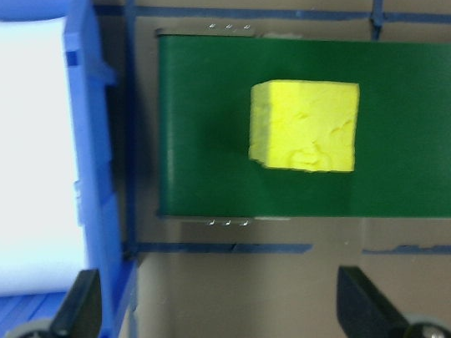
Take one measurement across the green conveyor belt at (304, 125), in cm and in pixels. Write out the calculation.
Real size ≈ 17.2 cm
Edges: (304, 40), (304, 215)
Apparent size = 215 − 40 = 175 px
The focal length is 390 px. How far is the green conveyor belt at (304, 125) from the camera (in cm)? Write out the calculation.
Distance from the camera = focal length × real size / apparent size = 390 × 17.2 / 175 = 38.3 cm
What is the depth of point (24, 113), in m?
0.395
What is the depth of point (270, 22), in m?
0.423
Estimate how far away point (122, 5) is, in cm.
42.4
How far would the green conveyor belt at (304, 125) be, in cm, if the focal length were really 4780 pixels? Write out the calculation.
Distance from the camera = focal length × real size / apparent size = 4780 × 17.2 / 175 = 469.8 cm
